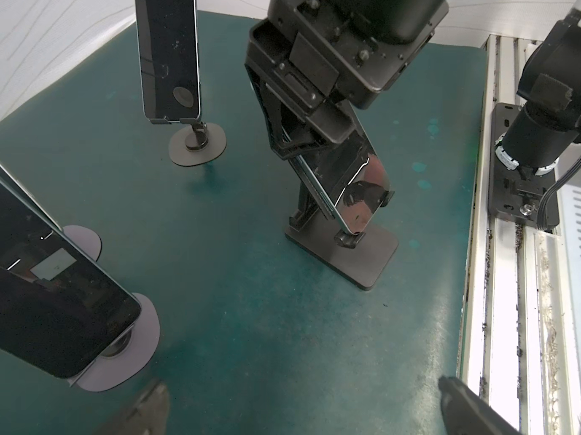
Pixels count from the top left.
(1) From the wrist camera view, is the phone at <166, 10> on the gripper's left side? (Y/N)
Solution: Y
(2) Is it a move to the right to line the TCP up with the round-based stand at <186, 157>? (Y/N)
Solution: N
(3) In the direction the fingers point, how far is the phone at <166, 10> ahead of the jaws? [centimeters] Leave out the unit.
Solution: 33.7
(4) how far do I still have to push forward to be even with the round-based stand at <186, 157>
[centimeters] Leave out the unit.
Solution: 33.4
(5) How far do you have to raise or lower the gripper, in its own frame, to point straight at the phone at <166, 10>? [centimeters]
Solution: up: 15.7
